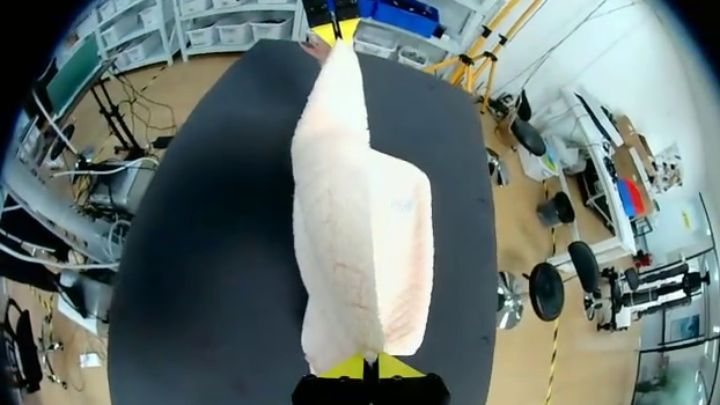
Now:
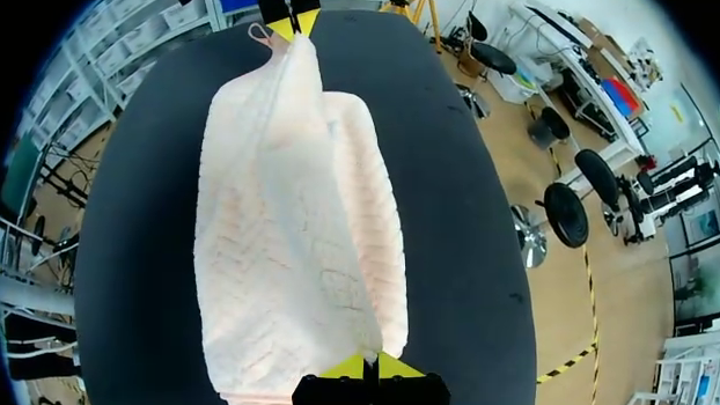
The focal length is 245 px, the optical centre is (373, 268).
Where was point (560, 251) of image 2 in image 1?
[533, 321]
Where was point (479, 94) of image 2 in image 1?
[505, 163]
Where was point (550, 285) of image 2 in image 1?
[515, 348]
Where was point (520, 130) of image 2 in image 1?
[530, 205]
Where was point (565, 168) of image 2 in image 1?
[560, 249]
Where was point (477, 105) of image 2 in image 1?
[499, 174]
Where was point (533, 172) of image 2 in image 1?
[529, 246]
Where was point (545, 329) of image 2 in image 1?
[501, 384]
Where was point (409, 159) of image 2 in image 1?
[446, 235]
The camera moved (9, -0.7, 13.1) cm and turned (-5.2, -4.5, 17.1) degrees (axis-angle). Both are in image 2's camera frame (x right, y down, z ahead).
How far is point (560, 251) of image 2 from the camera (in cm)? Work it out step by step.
In image 1: (533, 321)
Lens distortion: too large to triangulate
Depth by eye ≈ 114.2 cm
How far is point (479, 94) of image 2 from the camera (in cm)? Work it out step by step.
In image 1: (505, 163)
Lens distortion: too large to triangulate
Depth by eye ≈ 130.8 cm
